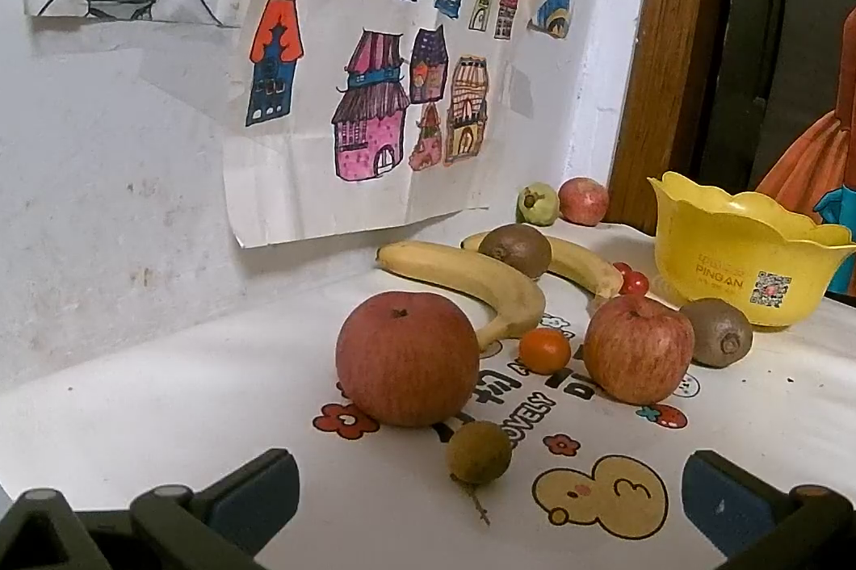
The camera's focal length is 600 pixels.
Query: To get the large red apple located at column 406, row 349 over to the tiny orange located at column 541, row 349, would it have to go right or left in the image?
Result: Right
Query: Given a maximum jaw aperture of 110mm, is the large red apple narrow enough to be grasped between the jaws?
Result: Yes
